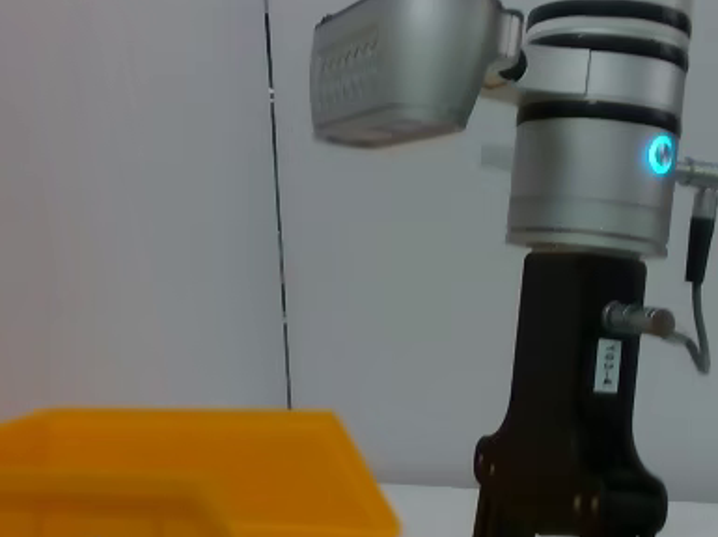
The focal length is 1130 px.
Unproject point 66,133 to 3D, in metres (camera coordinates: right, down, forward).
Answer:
(-0.191, -0.088, 0.746)

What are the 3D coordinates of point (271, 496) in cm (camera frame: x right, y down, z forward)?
(-4.6, 12.1, 60.3)

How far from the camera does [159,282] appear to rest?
0.827 metres

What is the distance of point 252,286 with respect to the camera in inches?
37.22

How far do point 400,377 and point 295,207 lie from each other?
170mm

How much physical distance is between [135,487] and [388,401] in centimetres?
48.0

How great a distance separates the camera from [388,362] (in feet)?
3.103

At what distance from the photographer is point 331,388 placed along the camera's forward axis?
0.966 metres

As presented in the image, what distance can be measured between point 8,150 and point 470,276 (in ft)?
1.256

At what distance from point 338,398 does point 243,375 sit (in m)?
0.089

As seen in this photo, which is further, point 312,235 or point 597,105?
point 312,235

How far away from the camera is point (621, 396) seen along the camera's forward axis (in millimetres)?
396

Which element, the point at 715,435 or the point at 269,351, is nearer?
the point at 715,435

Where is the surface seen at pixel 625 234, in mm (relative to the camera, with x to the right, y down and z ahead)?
(92, -12, 390)

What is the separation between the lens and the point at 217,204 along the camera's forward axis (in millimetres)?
901

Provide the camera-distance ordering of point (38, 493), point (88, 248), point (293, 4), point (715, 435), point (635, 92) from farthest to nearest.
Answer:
point (293, 4)
point (715, 435)
point (88, 248)
point (38, 493)
point (635, 92)

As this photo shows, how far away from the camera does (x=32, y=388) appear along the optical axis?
0.705m

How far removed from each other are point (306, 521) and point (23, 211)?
268 mm

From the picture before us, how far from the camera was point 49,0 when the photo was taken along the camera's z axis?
28.98 inches

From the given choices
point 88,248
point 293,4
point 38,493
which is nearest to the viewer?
point 38,493

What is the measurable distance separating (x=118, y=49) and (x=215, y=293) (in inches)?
8.06

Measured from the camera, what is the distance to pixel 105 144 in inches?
30.76

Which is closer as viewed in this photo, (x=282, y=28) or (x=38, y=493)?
(x=38, y=493)
